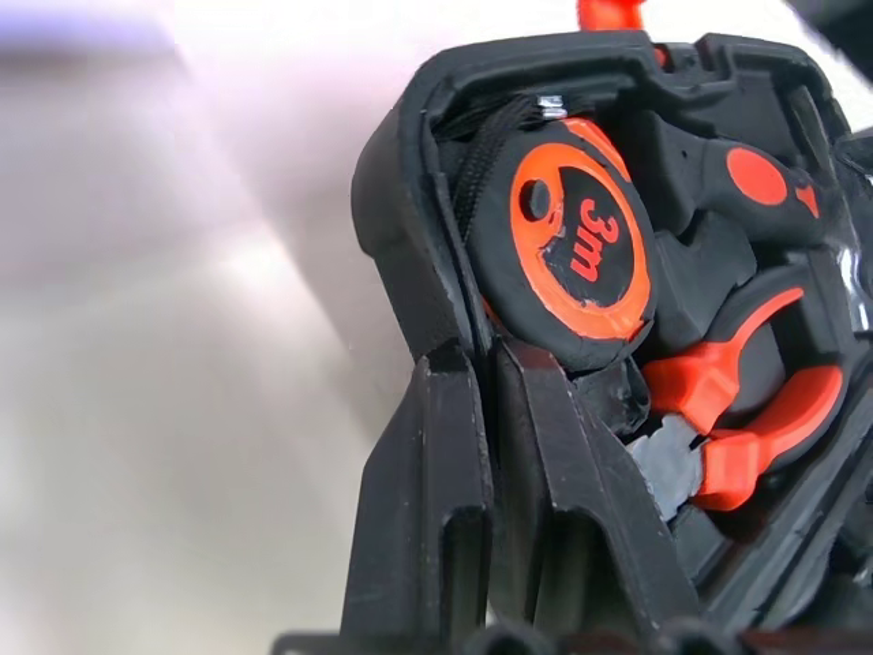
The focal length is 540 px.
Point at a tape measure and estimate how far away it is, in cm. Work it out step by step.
Pixel: (559, 231)
Edge pixels: (523, 131), (602, 368)
Span in pixels = sqrt((602 - 523)^2 + (368 - 131)^2) = 250 px
Actual span ≈ 5.3 cm
Distance from the camera = focal length * actual span / span in pixels = 540 * 5.3 / 250 = 11.4 cm
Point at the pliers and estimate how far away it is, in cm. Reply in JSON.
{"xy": [714, 474], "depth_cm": 13.2}
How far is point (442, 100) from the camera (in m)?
0.105
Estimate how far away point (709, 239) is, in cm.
15.7
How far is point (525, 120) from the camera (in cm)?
11.6
